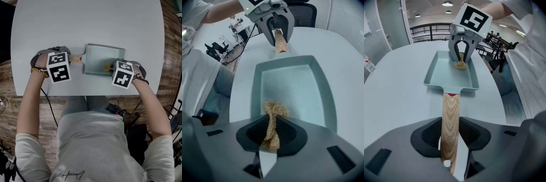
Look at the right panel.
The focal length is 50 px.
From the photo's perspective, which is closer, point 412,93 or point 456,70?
point 412,93

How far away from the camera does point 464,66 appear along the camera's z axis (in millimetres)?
203

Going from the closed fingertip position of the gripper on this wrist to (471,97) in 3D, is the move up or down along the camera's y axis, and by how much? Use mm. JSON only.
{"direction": "up", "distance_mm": 32}

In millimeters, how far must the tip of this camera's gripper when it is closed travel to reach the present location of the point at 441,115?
42

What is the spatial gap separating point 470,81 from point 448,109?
0.139 m

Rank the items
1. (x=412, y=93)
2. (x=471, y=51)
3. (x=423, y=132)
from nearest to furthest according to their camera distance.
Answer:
(x=423, y=132) → (x=412, y=93) → (x=471, y=51)

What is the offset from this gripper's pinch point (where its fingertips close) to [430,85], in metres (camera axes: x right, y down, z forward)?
(-0.063, -0.069, 0.025)

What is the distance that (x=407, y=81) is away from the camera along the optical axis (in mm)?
157

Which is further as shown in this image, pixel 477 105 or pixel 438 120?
pixel 477 105

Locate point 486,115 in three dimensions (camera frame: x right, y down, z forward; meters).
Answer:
(0.101, 0.076, 0.151)

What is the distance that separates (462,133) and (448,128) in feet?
0.091

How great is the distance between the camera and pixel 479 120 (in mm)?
141

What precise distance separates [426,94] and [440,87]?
0.050 metres

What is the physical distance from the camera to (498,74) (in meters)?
0.293

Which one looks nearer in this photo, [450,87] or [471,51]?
[450,87]

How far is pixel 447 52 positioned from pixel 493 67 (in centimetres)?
79.0

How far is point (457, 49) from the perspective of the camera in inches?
6.95

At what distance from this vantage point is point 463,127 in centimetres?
8.1

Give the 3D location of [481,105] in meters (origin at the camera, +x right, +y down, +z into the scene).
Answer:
(0.085, 0.046, 0.163)

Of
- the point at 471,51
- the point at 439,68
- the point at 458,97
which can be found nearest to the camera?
the point at 458,97

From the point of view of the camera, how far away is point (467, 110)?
149 millimetres

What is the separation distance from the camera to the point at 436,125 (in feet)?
0.234

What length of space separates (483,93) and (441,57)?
23.7cm

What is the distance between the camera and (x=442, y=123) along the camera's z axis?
0.091 meters

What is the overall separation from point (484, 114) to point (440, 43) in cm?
51.5

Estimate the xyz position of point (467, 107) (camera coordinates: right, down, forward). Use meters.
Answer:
(0.038, 0.049, 0.154)

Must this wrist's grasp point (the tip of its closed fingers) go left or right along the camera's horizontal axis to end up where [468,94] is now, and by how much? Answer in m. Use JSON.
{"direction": "right", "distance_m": 0.047}
